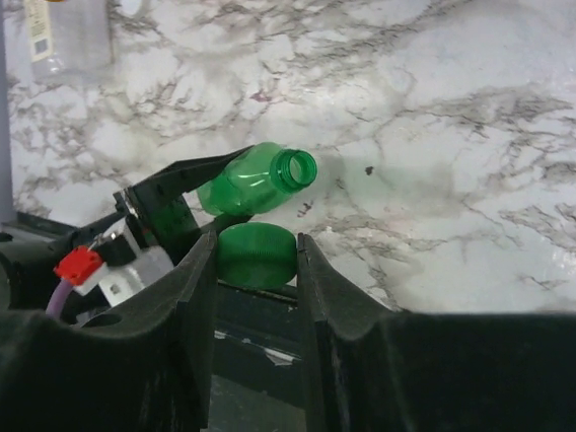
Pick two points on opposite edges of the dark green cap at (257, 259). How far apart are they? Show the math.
True size ~ 2.5 cm
Edge pixels: (257, 222), (257, 289)
Size in pixels = 289 - 222 = 67 px
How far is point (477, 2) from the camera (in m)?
0.33
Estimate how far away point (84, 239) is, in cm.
29.6
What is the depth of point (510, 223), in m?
0.34
